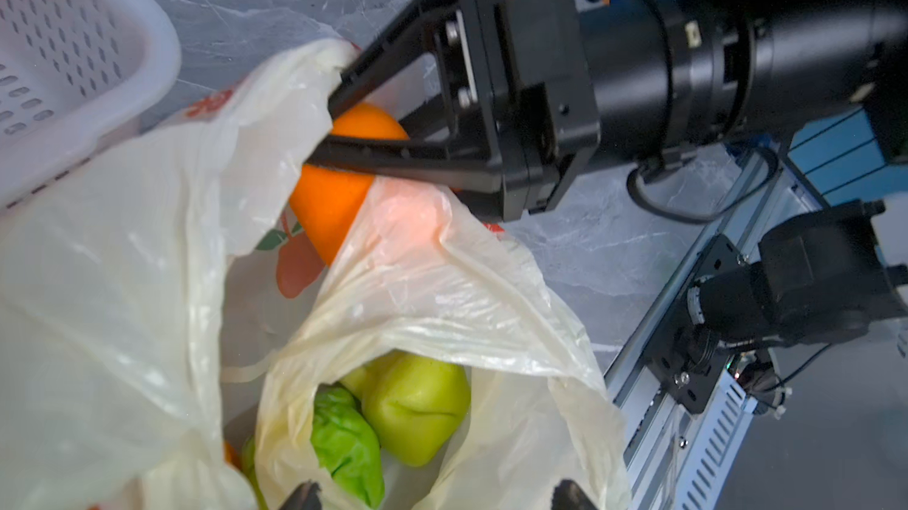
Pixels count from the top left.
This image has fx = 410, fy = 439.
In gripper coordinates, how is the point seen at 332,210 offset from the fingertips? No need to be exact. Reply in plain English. 37 mm left, 40 mm up and 81 mm forward, gripper frame.
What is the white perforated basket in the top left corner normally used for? Holding or draining items
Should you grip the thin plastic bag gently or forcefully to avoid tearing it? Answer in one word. Gently
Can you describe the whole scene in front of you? A thin whitish plastic bag lies open on a grey marble-patterned surface, with green items that look like produce inside it. A black robotic gripper reaches in from the upper right and is at a bright orange object by the bag. A white perforated basket is at the top left, and another black mechanical part is mounted on a metal frame at the right.
